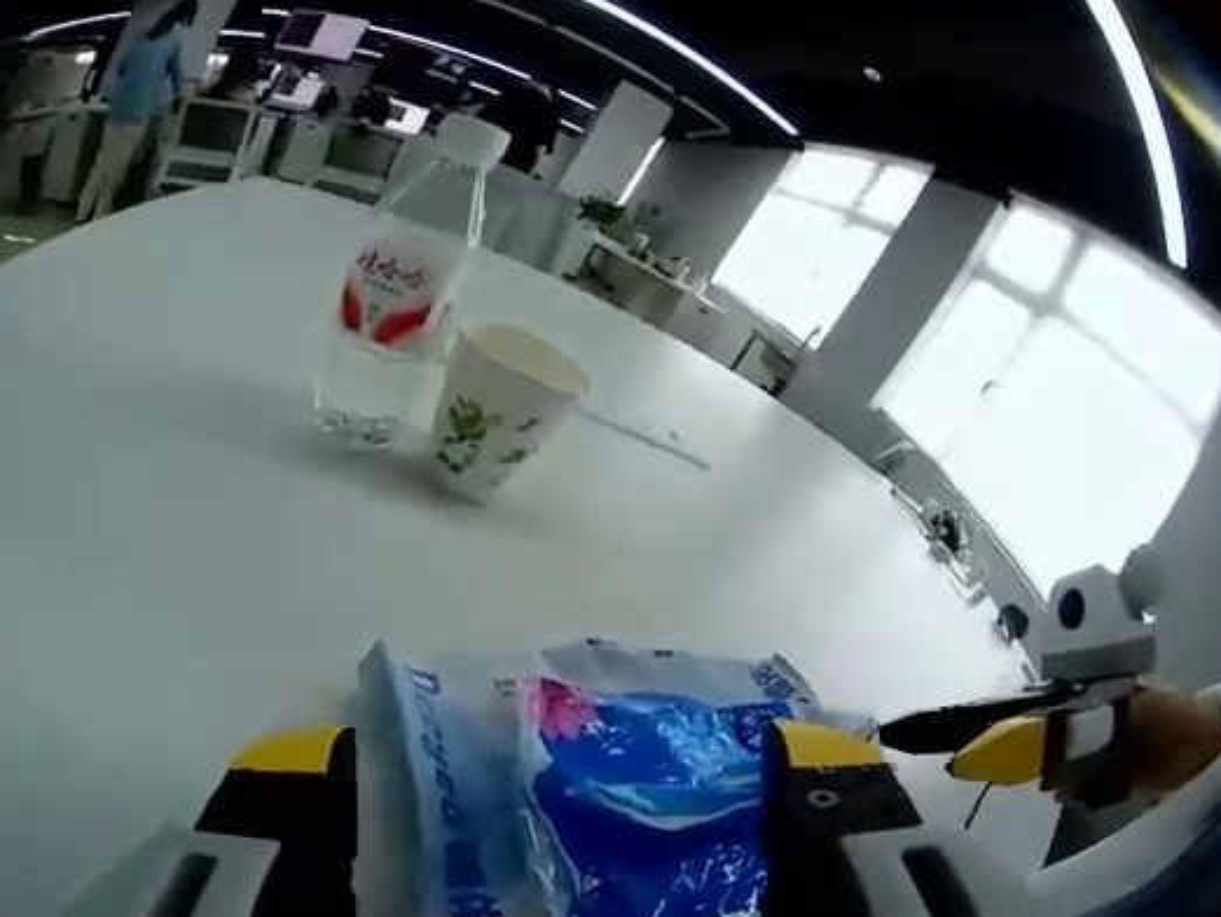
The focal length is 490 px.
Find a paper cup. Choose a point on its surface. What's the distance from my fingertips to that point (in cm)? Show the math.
Where the fingertips would meet: pixel (550, 704), depth ≈ 12.4 cm
Paper cup: pixel (513, 389), depth ≈ 21.8 cm
Ahead = object depth − fingertip depth = 21.8 − 12.4 = 9.4 cm
Right of the fingertips ≈ -1.9 cm
Down from the fingertips ≈ -10.7 cm
Total distance = √(ahead² + right² + down²) = √(9.4² + (-1.9)² + (-10.7)²) = 14.4 cm
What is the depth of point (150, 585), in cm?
13.3
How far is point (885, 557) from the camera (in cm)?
64.2
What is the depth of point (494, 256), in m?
0.824
